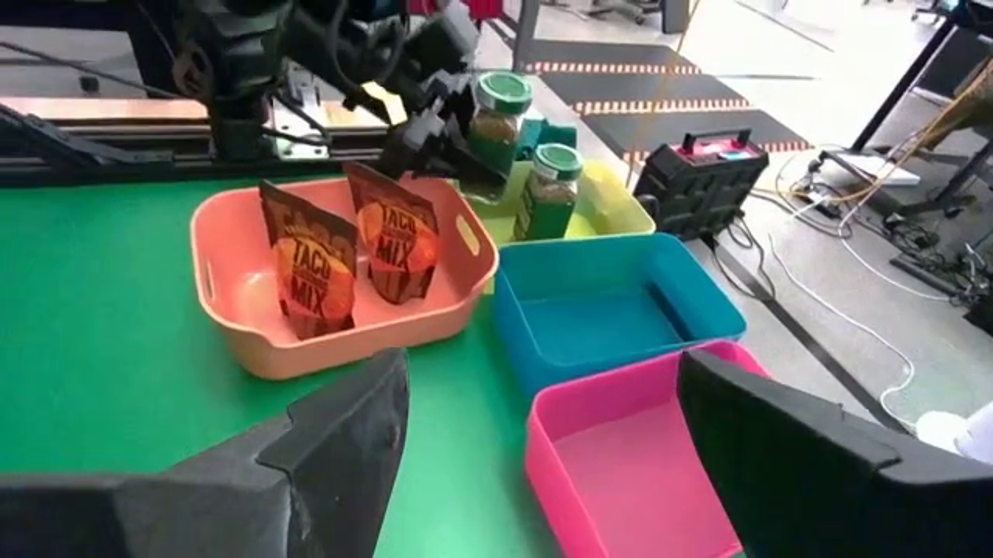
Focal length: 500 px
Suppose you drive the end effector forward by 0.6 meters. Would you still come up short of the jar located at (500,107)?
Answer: nope
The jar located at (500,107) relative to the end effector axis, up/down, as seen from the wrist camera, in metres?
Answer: up 0.046 meters
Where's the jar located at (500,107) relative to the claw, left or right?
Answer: left
